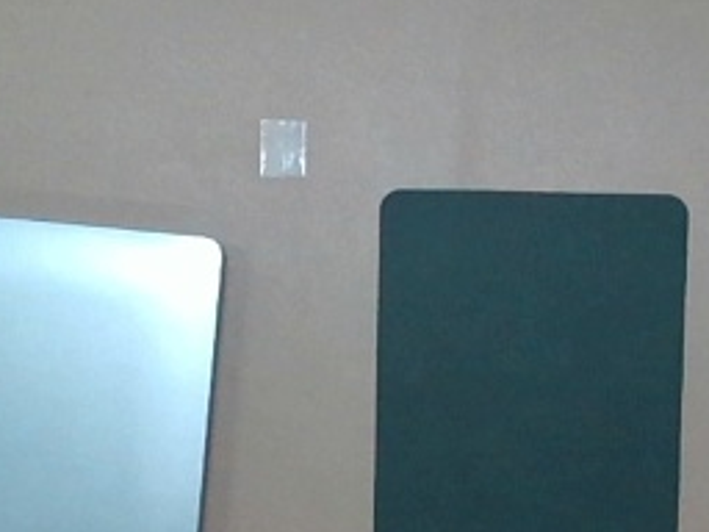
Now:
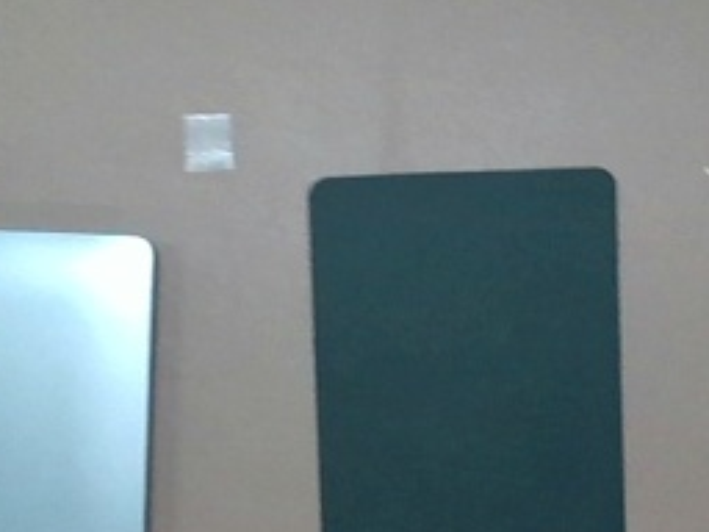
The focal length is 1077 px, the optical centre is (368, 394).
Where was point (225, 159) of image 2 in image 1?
[299, 165]
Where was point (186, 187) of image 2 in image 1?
[259, 191]
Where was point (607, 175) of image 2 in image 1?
[680, 204]
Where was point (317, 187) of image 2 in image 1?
[389, 198]
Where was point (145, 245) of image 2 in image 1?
[214, 246]
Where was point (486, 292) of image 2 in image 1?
[551, 313]
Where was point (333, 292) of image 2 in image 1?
[399, 304]
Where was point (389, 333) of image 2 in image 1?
[452, 349]
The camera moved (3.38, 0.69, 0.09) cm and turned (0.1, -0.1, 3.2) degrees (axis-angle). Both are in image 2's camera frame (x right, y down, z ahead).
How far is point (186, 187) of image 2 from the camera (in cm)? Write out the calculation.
Match in image 1: (259, 191)
Lens distortion: small
Without the rotation = (259, 191) rotated by (-0.1, 0.1, -3.2) degrees = (250, 199)
Shift in x = 250 - 186 = 64 px
Pixels from centre = 250 - 368 = -118 px
Depth = (focal length * move right - pixels from centre * move ahead) / shift = (1077 * 3.38 - (-118) * 0.09) / 64 = (3640.26 - (-10.62)) / 64 = 3650.88 / 64 = 57.0 cm
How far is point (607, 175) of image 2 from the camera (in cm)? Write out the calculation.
Match in image 1: (680, 204)
Lens distortion: small
Without the rotation = (680, 204) rotated by (-0.1, 0.1, -3.2) degrees = (671, 189)
Shift in x = 671 - 607 = 64 px
Pixels from centre = 671 - 368 = 303 px
Depth = (focal length * move right - pixels from centre * move ahead) / shift = (1077 * 3.38 - 303 * 0.09) / 64 = (3640.26 - 27.27) / 64 = 3612.99 / 64 = 56.5 cm
